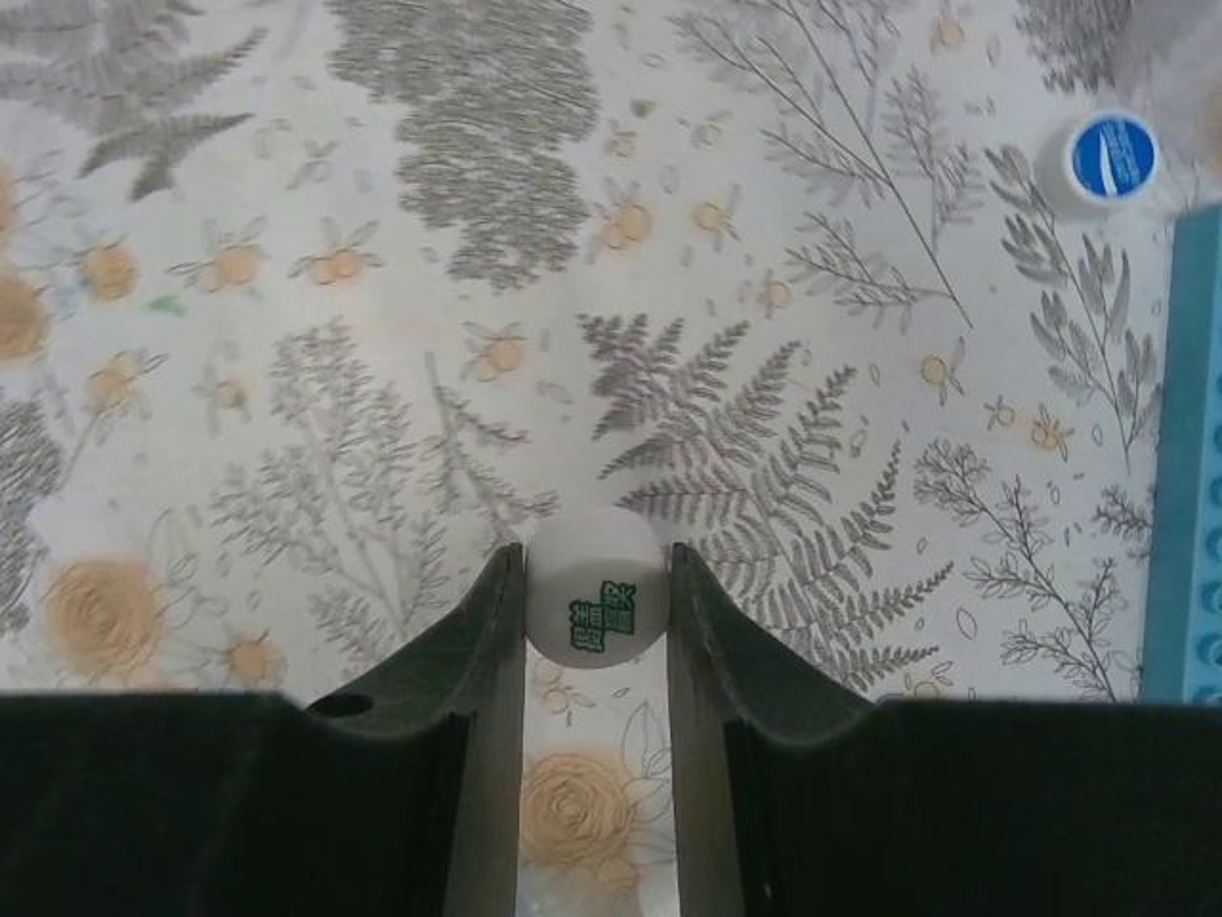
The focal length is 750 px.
how wide the blue-and-white bottle label is? Use a full sentence. The width of the blue-and-white bottle label is 0.025 meters.
The blue-and-white bottle label — depth? Use a full sentence. From the look of it, the blue-and-white bottle label is 0.224 meters from the camera.
